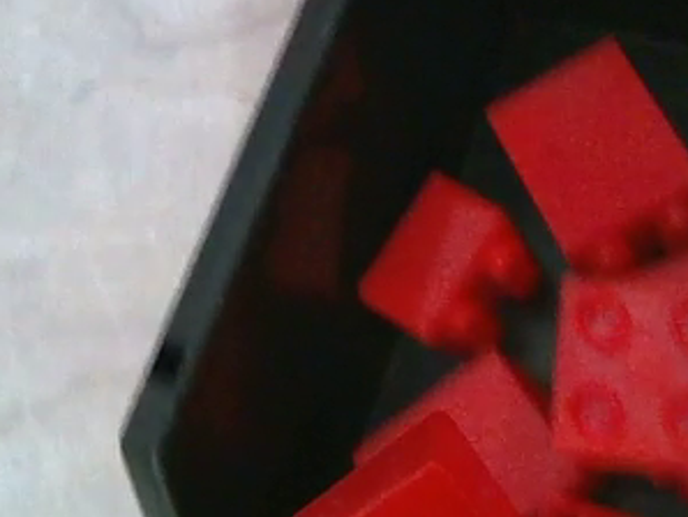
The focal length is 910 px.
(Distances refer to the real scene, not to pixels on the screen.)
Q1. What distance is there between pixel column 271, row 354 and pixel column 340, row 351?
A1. about 0.025 meters

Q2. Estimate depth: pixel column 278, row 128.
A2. about 0.166 meters

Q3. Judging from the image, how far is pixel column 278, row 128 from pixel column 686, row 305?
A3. about 0.079 meters

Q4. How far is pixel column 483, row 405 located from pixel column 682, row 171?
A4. about 0.061 meters

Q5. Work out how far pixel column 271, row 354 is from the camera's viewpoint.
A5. about 0.177 meters

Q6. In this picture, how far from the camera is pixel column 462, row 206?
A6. about 0.195 meters

